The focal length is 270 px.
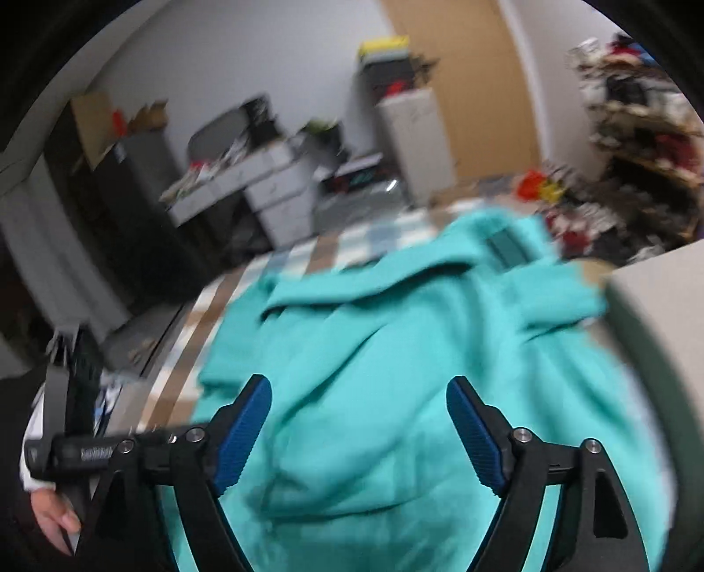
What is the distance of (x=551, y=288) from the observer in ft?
0.823

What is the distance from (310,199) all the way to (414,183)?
1.866ft

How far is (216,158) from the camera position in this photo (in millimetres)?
1397

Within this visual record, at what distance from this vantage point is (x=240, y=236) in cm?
158.4

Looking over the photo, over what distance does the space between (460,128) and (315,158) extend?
39.43 inches

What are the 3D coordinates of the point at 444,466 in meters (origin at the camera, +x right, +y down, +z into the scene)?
(0.063, 0.125, 0.175)

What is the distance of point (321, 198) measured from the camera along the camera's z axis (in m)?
1.286

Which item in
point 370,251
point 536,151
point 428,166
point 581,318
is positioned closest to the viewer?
point 581,318

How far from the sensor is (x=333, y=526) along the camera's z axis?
16.5 cm

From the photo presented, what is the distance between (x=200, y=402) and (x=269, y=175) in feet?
4.359

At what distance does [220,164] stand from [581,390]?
180.0 centimetres

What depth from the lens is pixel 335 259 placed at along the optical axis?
0.522 m

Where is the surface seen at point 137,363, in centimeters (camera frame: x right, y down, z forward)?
(-156.3, 41.1, 137.5)

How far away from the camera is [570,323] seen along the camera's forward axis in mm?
222

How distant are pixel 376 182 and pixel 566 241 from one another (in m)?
0.859

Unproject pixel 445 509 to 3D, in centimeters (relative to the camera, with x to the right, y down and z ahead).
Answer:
(6.2, 15.1, 15.1)

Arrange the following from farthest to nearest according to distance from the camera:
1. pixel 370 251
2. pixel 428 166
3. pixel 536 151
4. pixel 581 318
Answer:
pixel 536 151
pixel 428 166
pixel 370 251
pixel 581 318

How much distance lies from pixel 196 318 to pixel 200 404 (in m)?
0.281

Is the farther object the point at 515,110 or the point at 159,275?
the point at 159,275

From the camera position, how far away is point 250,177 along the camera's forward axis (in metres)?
1.294

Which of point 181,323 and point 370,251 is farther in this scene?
point 181,323

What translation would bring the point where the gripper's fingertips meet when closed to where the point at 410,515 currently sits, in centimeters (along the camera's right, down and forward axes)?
(3.5, 12.2, 2.6)

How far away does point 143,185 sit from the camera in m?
1.191

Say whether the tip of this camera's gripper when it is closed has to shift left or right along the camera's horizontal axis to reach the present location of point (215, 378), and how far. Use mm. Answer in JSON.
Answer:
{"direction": "left", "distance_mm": 195}

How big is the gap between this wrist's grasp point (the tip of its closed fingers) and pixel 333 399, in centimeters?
7.9

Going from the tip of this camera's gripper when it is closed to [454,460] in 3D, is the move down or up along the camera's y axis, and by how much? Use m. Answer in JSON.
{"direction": "down", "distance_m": 0.085}
